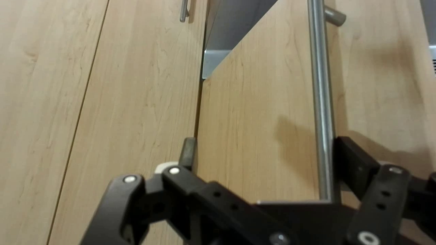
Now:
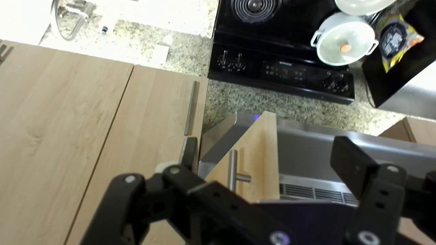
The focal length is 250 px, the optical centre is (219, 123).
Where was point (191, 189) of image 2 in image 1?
on the gripper
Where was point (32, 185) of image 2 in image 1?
[34, 102]
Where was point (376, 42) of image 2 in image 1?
out of view
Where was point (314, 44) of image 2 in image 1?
out of view
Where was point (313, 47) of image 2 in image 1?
out of view
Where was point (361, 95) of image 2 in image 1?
out of view
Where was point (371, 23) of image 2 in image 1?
out of view
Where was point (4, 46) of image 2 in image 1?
out of view
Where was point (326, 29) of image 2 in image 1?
out of view
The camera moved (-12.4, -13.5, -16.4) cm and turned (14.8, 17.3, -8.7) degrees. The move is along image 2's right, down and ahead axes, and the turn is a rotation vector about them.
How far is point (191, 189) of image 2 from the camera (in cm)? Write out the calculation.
In image 1: it moves with the camera, so can't triangulate
Depth by eye ~ 9.6 cm
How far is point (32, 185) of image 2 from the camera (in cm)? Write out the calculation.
In image 1: (34, 102)
Lens distortion: small
Corrected for the turn = (34, 102) rotated by (-14.8, -17.3, 8.7) degrees = (-118, 126)
Parallax in x = -118 - 32 = -150 px
Pixels from centre = -118 - 219 = -337 px
Depth = (focal length * move right - pixels from centre * move ahead) / parallax = (250 * (-12.4) - (-337) * (-16.4)) / (-150) = (-3100 - 5526.8) / (-150) = -8626.8 / (-150) = 57.5 cm
